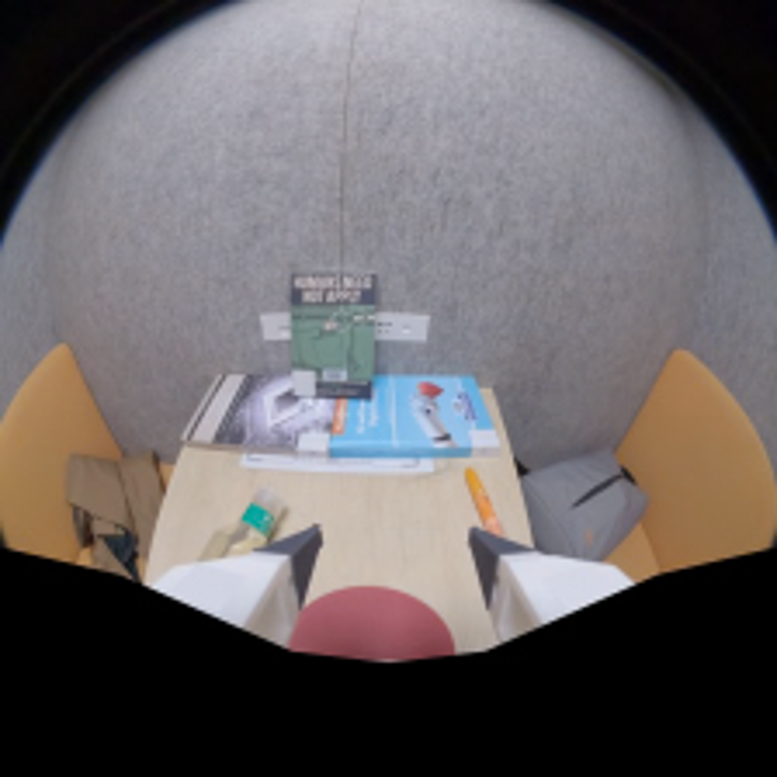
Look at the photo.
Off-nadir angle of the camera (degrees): 54 deg
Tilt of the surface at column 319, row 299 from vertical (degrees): 17 deg
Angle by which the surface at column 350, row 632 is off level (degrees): 1 deg
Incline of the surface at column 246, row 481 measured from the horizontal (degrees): 0 deg
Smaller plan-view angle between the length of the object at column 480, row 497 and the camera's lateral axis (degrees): 81 deg
